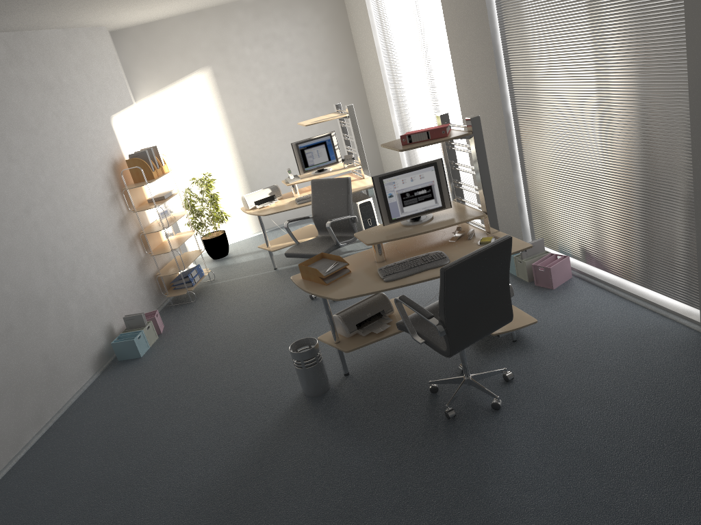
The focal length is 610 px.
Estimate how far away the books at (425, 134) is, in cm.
425.9
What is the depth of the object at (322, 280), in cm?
434.8
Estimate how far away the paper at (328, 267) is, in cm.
433.4
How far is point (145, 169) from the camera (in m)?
6.36
